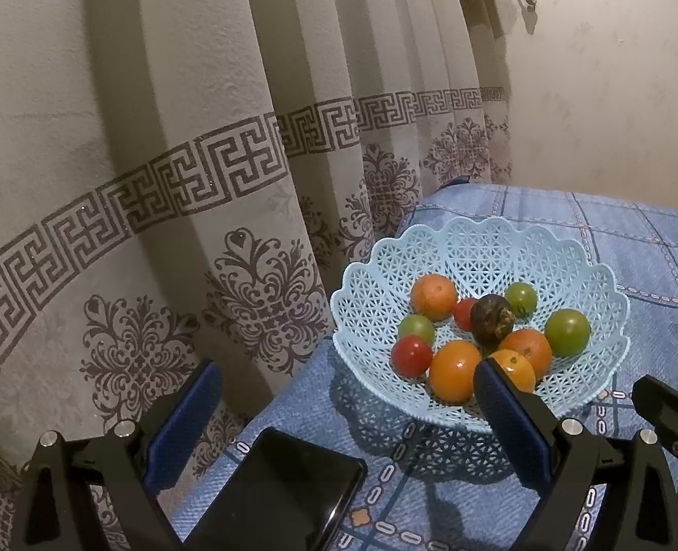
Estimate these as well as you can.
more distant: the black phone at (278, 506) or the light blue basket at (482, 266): light blue basket
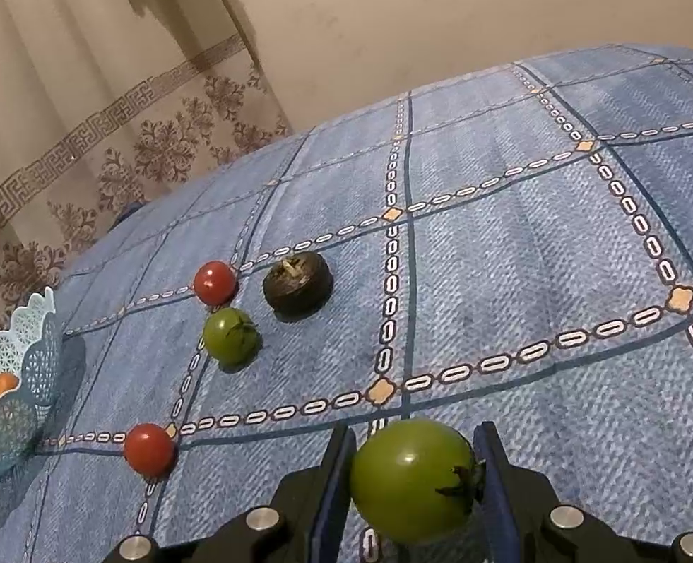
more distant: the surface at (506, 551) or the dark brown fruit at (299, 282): dark brown fruit at (299, 282)
